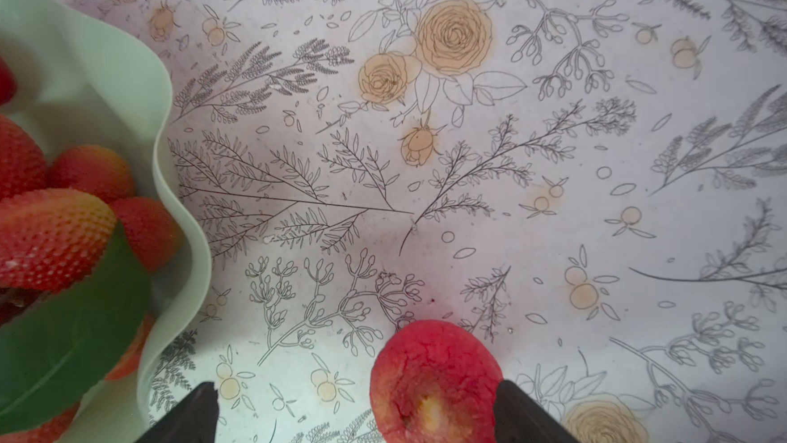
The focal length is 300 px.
closer to gripper tips (the round red apple-like fruit, the mint-green fruit bowl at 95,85): round red apple-like fruit
left/right shift for the strawberry at 38,239 (inches): left 4
Vertical TCP aim correction toward the strawberry at 38,239 (wrist cam): up
